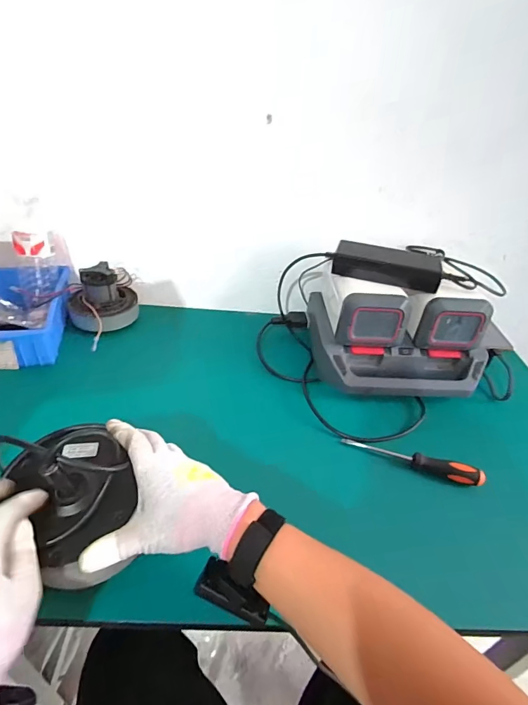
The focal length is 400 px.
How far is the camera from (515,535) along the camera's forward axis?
77.8cm

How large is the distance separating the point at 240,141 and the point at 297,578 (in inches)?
33.93

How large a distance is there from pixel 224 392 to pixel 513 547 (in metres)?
0.65

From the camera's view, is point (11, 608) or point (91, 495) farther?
point (91, 495)

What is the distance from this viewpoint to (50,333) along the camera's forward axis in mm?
667

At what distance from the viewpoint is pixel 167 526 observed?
13.97 inches

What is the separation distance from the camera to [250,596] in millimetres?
353

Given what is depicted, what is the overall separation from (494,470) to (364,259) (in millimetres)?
506

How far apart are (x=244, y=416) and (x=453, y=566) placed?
63.5 cm

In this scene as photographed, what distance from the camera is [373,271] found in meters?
0.67

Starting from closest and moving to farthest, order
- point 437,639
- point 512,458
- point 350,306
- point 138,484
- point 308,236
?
point 437,639, point 138,484, point 350,306, point 512,458, point 308,236

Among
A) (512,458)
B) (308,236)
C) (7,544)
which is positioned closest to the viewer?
(7,544)

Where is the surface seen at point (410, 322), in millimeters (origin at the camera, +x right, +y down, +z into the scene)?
(248, -51, 679)

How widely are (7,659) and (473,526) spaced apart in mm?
856

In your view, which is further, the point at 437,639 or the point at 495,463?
the point at 495,463

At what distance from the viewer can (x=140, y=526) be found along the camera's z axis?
35.7 cm

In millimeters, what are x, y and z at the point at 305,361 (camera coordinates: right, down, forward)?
(76, 16, 734)

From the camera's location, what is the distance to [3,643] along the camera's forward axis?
11.36 inches

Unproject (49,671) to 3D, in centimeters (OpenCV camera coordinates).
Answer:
(-45.6, 67.8, 85.2)

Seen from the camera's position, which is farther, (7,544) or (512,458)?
(512,458)

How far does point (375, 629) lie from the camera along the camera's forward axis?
0.982ft

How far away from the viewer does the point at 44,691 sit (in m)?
0.78

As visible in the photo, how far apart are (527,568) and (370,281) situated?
2.055 ft
